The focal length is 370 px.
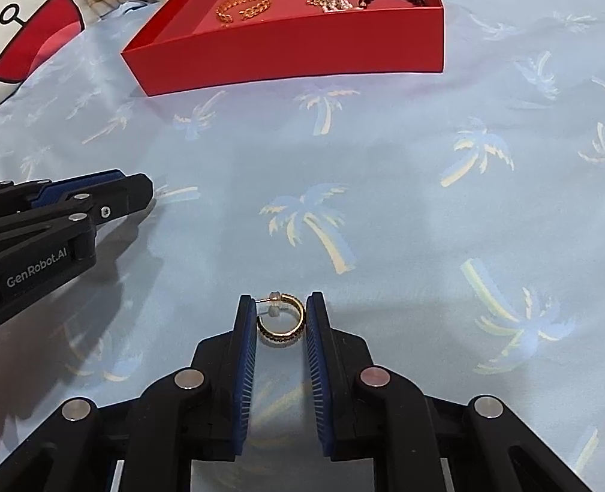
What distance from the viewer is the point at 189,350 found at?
13.7 cm

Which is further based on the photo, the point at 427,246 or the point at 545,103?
the point at 545,103

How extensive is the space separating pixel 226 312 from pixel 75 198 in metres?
0.079

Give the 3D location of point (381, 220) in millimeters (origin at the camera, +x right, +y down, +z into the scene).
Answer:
(34, -11, 160)

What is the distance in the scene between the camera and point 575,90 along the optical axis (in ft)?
0.620

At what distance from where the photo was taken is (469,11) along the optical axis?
0.843 feet

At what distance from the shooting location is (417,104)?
20.3cm

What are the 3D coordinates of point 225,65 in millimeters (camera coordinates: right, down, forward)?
(-56, -130, 243)

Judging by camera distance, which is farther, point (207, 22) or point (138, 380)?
point (207, 22)

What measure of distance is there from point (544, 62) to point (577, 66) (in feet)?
0.109

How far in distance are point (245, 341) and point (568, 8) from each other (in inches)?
15.16

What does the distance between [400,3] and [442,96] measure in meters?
0.143

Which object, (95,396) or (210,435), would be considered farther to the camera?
(95,396)

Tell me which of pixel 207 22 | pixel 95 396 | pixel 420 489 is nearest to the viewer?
pixel 420 489

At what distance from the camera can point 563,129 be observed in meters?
0.171

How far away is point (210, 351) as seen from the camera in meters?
0.095

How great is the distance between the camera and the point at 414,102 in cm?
20.5

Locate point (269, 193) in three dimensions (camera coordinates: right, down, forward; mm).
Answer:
(-16, -26, 182)

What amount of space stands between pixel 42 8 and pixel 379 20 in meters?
0.554

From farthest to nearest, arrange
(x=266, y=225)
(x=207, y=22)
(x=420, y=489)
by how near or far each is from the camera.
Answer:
(x=207, y=22) > (x=266, y=225) > (x=420, y=489)

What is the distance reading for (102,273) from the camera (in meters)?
0.168

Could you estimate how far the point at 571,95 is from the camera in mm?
187

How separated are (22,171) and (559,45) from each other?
0.467 meters
